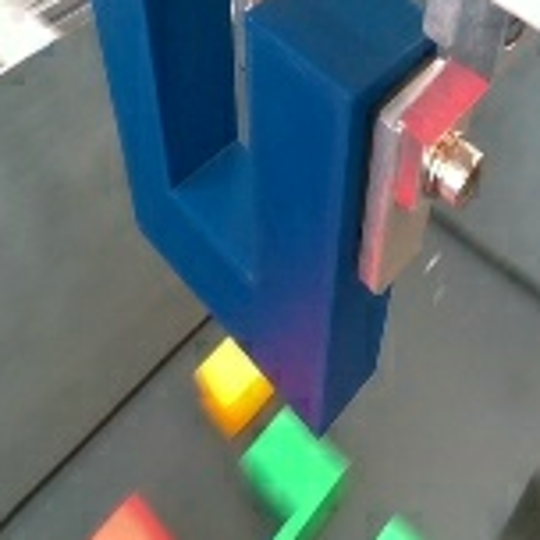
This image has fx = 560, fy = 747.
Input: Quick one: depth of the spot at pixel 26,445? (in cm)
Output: roughly 42.0 centimetres
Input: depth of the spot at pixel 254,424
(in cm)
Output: roughly 44.7 centimetres
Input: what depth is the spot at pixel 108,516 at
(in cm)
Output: roughly 41.3 centimetres
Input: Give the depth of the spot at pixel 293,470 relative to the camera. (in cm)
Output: roughly 39.1 centimetres
